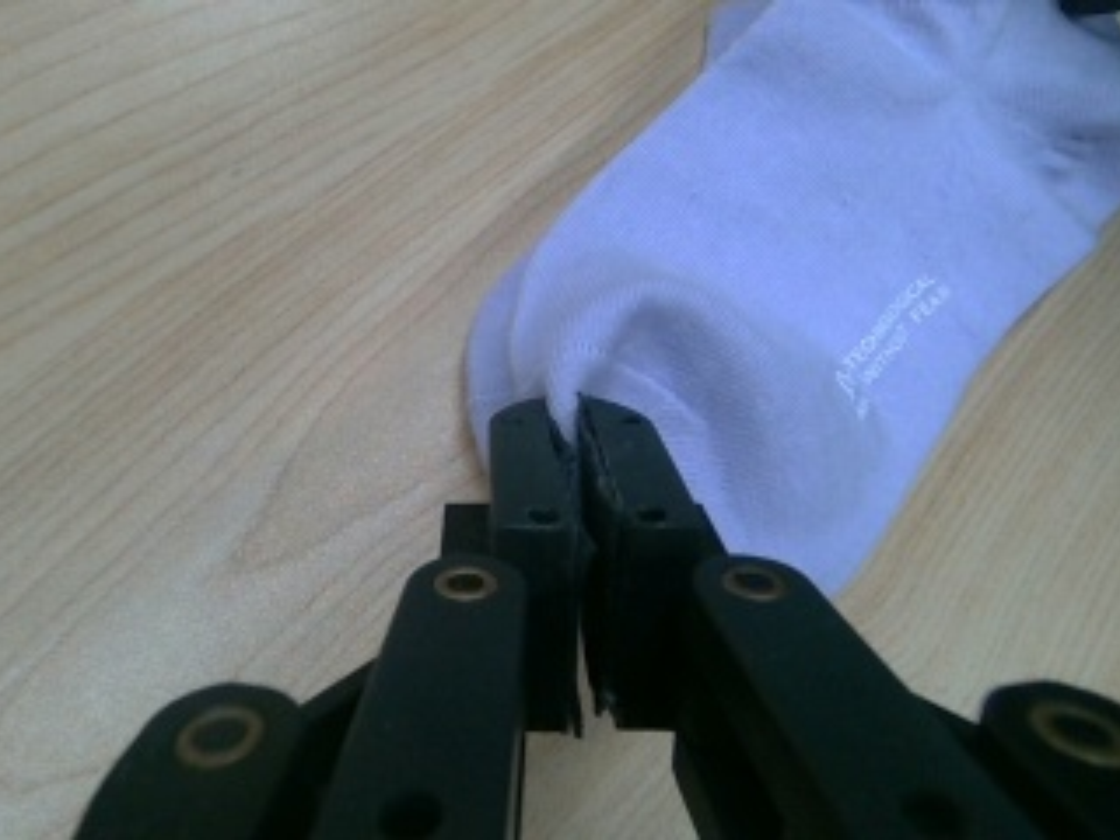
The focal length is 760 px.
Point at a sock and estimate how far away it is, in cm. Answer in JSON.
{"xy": [778, 281], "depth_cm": 14.4}
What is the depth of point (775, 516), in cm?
12.0
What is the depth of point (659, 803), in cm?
11.9
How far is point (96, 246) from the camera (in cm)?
13.6
